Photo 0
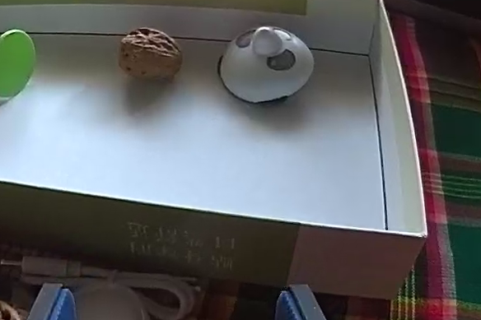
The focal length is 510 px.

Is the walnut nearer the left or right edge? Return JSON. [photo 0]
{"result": "left"}
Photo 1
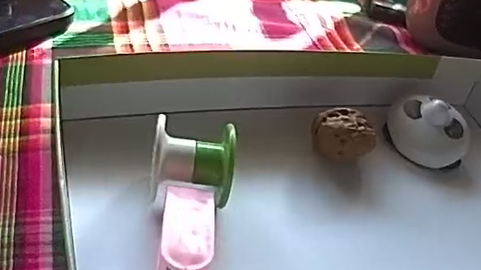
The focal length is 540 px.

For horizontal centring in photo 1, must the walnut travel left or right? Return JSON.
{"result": "left"}
